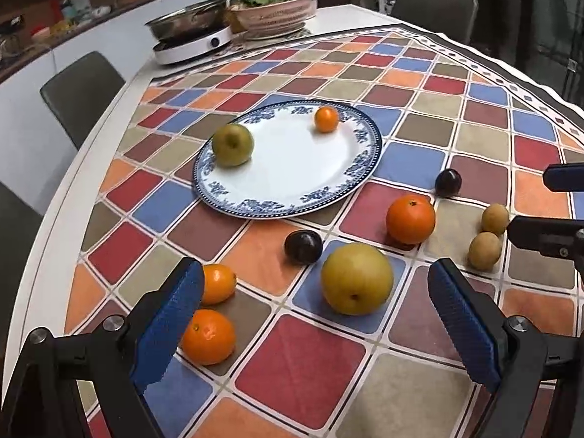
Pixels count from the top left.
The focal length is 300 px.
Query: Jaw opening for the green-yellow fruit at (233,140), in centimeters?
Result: 4.7 cm
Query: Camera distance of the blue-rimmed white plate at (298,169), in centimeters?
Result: 32.6 cm
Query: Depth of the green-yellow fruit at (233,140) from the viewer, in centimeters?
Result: 32.4 cm
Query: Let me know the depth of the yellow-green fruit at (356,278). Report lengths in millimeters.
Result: 177 mm
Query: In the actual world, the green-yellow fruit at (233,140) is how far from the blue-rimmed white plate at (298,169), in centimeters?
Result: 8.0 cm
